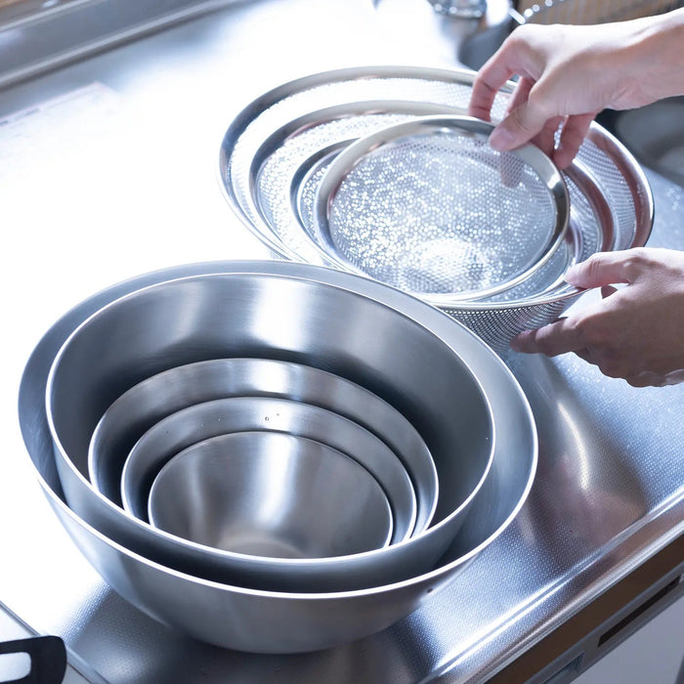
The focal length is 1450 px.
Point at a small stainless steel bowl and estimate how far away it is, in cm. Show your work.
Pixel: (280, 336)
Endpoints: (54, 367), (491, 442)
Span in pixels = sqrt((491 - 54)**2 + (442 - 367)**2) = 443 px
Physical span ~ 23.8 cm
Distance from the camera = focal length * physical span / span in pixels = 1450 * 23.8 / 443 = 77.9 cm
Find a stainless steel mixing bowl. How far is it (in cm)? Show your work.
Pixel: (288, 610)
Endpoints: (58, 512), (531, 485)
Span in pixels = sqrt((531 - 58)**2 + (512 - 485)**2) = 474 px
Physical span ~ 22.1 cm
Distance from the camera = focal length * physical span / span in pixels = 1450 * 22.1 / 474 = 67.6 cm
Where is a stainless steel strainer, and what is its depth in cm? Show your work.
Pixel: (313, 136)
Endpoints: (228, 133), (644, 241)
Span in pixels = sqrt((644 - 228)**2 + (241 - 133)**2) = 430 px
Physical span ~ 28.2 cm
Distance from the camera = focal length * physical span / span in pixels = 1450 * 28.2 / 430 = 95.1 cm
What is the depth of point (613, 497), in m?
0.827
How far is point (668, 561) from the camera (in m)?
0.821
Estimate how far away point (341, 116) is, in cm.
100.1
